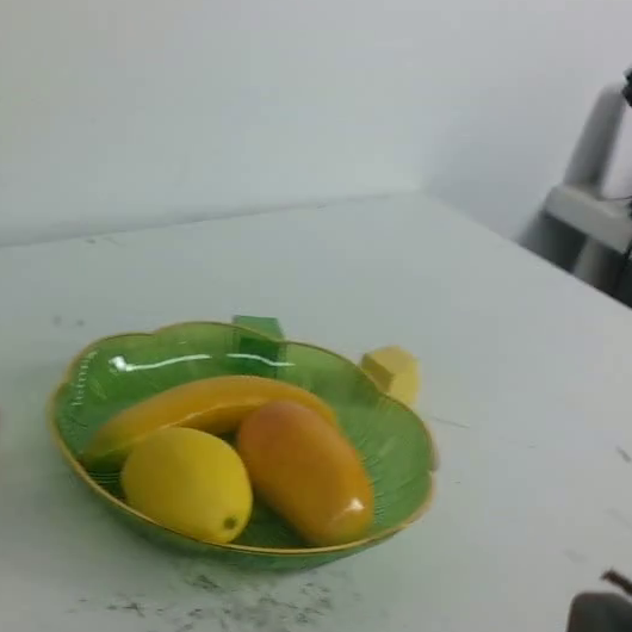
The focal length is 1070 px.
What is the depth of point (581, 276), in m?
1.368
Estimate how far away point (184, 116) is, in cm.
96.0
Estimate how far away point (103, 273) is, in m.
0.902
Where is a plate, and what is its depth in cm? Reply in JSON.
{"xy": [129, 366], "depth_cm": 73.9}
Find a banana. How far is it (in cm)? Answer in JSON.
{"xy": [208, 404], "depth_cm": 67.8}
